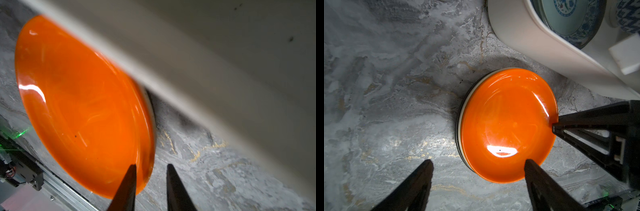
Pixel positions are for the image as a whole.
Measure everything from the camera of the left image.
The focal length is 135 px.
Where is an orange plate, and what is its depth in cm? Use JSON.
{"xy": [81, 103], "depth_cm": 13.2}
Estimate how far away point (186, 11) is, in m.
0.080
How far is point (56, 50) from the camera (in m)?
0.114
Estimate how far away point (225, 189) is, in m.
0.119
